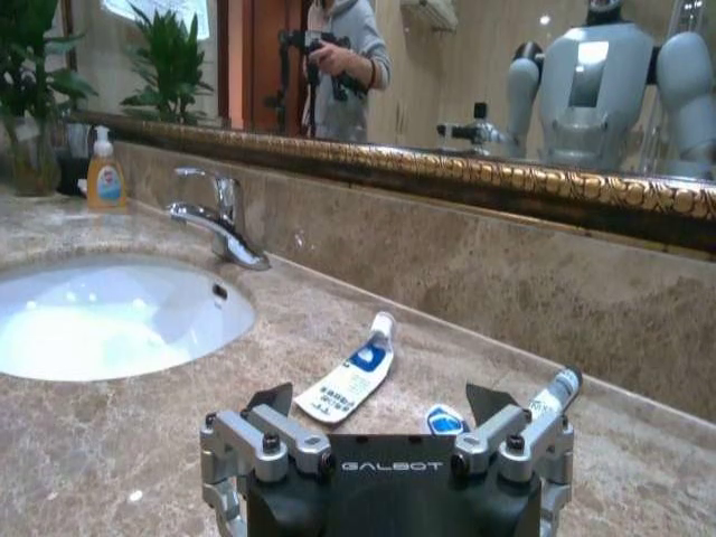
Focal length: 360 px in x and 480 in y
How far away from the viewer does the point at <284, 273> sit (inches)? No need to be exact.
Somewhere near 25 inches.
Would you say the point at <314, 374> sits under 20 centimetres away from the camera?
Nope.
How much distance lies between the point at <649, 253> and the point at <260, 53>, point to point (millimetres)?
The distance is about 2253 millimetres.
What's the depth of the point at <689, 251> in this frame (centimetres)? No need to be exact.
It's 37 centimetres away.
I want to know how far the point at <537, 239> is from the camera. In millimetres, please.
Roughly 448 millimetres from the viewpoint.
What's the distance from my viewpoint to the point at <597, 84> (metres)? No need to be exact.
Looks like 1.01 metres.
